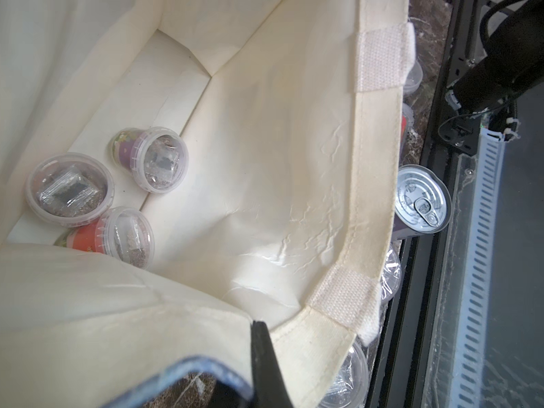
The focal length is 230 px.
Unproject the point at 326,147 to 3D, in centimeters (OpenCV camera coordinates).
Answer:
(3.7, -3.7, 16.4)

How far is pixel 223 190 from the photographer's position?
26.8 cm

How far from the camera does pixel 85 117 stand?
25.9cm

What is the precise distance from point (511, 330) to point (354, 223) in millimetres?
354

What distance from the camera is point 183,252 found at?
0.244 m

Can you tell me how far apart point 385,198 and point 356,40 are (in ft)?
0.300

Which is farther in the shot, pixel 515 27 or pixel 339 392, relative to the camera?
pixel 515 27

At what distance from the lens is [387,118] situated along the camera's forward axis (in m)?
0.148

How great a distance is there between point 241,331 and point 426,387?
0.328 metres

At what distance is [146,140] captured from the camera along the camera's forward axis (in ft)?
0.797

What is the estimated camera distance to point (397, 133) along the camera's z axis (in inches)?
5.83

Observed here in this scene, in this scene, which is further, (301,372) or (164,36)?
(164,36)

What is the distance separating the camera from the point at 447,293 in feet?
1.098

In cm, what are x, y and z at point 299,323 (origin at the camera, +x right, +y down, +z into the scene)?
(1.4, 6.1, 12.6)

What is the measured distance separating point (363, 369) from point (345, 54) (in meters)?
0.249

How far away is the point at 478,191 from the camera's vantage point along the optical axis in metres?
0.397

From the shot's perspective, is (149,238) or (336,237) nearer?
(336,237)
